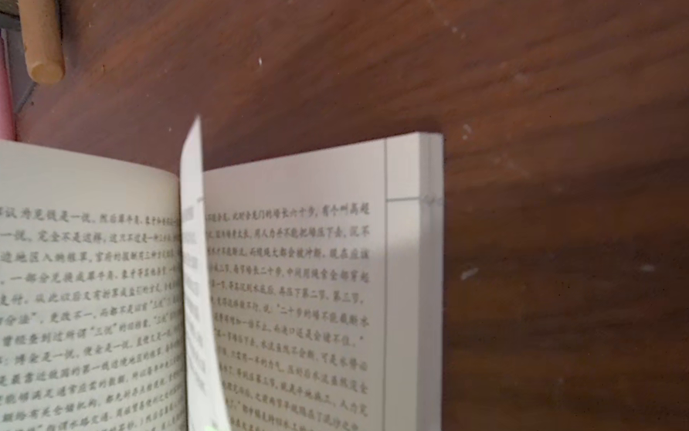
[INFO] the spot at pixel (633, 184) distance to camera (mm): 114
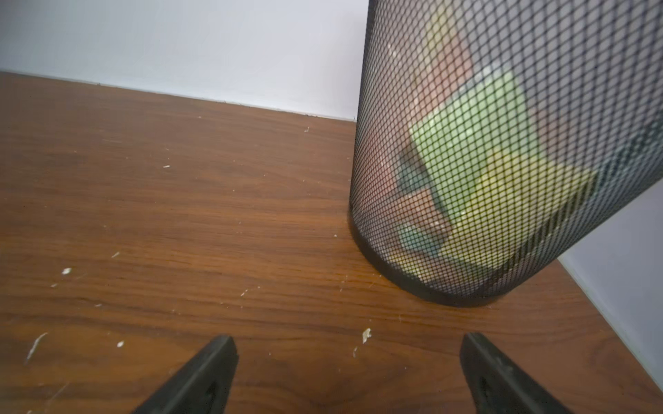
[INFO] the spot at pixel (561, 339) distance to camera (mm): 202
